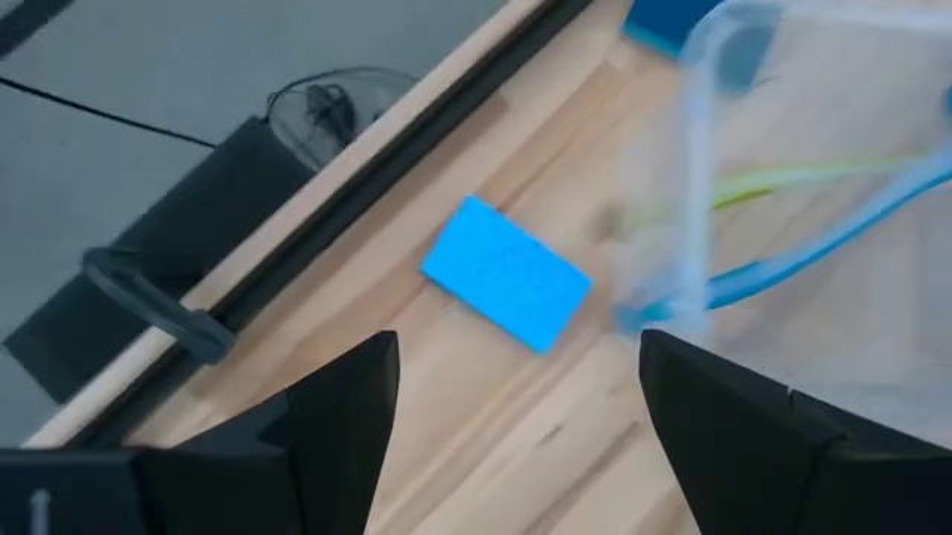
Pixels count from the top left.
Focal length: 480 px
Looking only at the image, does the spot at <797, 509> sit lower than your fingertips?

yep

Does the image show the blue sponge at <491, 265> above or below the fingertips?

above

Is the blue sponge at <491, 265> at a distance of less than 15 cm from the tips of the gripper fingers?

nope

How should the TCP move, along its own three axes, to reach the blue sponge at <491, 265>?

0.3 cm to the left; 5.1 cm down; 21.0 cm forward

